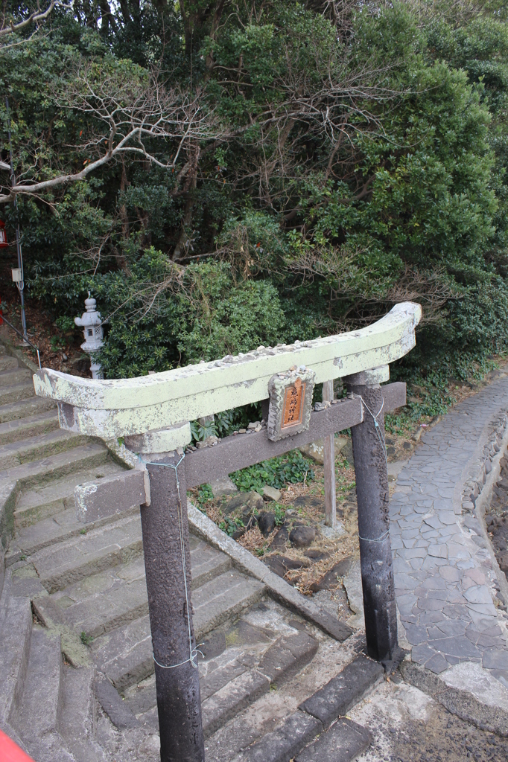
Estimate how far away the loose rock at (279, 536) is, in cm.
729.7
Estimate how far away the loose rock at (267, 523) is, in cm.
743.4
